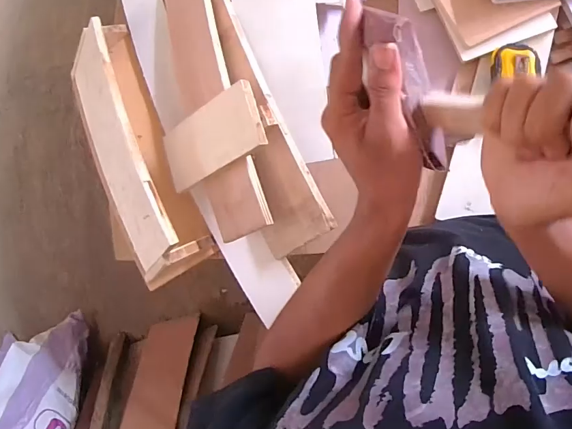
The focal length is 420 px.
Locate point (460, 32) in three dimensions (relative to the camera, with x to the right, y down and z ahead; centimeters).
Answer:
(25.8, -28.0, 55.8)

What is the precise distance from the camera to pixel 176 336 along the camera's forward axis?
58.50 inches

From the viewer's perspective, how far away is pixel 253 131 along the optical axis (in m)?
0.575

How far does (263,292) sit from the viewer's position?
0.698 m

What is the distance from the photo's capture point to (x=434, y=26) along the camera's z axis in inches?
23.97

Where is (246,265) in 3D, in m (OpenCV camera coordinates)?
(-0.068, 0.083, 0.697)

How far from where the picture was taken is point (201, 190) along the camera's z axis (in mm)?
684

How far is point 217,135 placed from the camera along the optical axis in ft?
2.019

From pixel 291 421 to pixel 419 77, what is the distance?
26.2 cm

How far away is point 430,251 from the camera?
17.58 inches

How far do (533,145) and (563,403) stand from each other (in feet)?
0.521

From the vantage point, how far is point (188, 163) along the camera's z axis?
661 millimetres

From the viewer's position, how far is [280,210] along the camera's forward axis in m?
0.624

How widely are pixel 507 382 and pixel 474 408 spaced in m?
0.027

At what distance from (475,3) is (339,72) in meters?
0.412

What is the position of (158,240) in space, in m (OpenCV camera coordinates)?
(-0.206, 0.044, 0.649)
